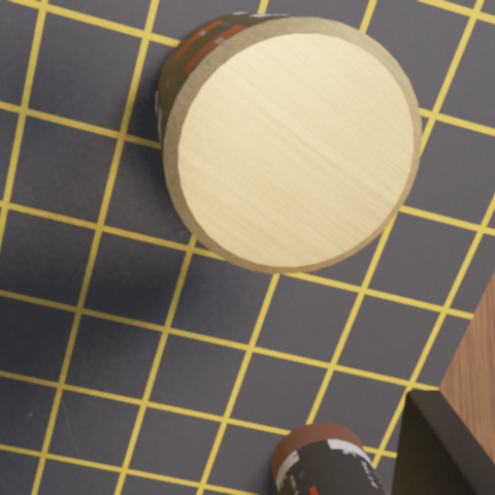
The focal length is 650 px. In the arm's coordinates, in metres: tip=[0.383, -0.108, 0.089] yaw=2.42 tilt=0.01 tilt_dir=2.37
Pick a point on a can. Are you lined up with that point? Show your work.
Can: at (286, 139)
Where the gripper would land: (146, 191)
Gap right in the image ≈ 0.038 m
Gap up in the image ≈ 0.046 m
Image right, in the arm's axes = (cos(yaw), sin(yaw)) = (cos(2.42), sin(2.42)) = (-0.751, 0.661)
Image up, in the arm's axes = (-sin(yaw), cos(yaw)) = (-0.661, -0.751)
Move = gap right * image right + gap up * image up = 0.038 * (-0.751, 0.661) + 0.046 * (-0.661, -0.751) = (-0.059, -0.009) m
Goal = tip + move = (0.383, -0.108) + (-0.059, -0.009) = (0.324, -0.117) m
Length of the move = sqrt((-0.059)^2 + (-0.009)^2) = 0.060 m
Lined up (within 0.02 m)? 0.060 >= 0.02, so no
